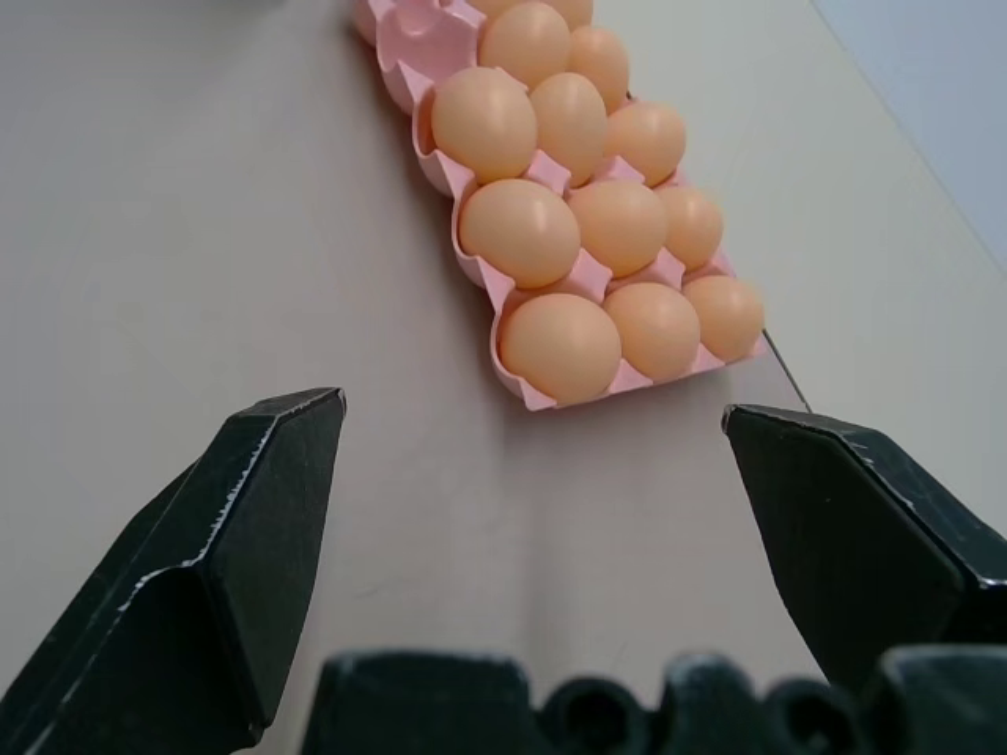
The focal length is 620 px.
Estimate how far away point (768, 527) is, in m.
0.090
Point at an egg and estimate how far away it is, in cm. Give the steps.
Position in the image: (560, 345)
Endpoints: (513, 313), (614, 377)
Size in the image = √((614 − 513)² + (377 − 313)²) = 120 px
Real size ≈ 4.1 cm
Depth = focal length × real size / size in the image = 620 × 4.1 / 120 = 21.2 cm
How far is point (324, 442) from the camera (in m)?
0.095
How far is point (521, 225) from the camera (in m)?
0.213
